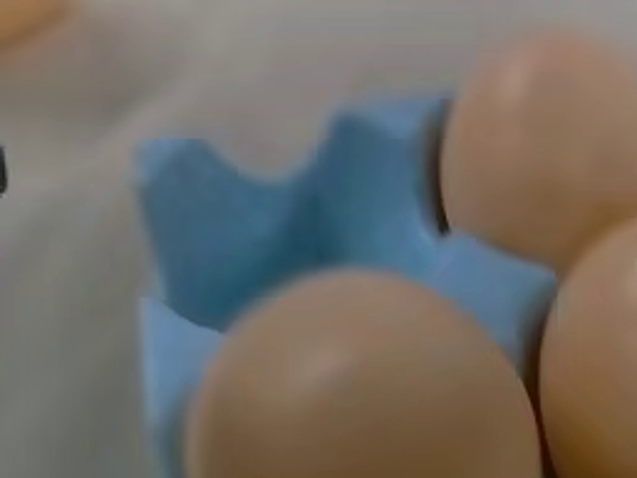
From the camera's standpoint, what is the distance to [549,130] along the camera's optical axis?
0.170 meters

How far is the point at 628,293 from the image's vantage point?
0.138 metres

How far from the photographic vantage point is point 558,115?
170 millimetres

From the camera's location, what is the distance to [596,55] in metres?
0.174

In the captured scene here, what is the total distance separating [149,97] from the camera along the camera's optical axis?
9.86 inches

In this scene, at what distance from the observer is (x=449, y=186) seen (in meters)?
0.182

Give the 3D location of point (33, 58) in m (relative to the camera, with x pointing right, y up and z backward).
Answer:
(-0.078, 0.050, -0.264)

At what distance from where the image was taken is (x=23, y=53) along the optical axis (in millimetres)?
266

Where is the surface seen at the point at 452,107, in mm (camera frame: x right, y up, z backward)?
(26, 25, -188)

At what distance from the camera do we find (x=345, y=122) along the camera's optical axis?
18.8 centimetres

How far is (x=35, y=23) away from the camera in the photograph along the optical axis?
0.245 metres

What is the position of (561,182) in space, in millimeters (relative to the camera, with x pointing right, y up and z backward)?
(42, 10, -169)
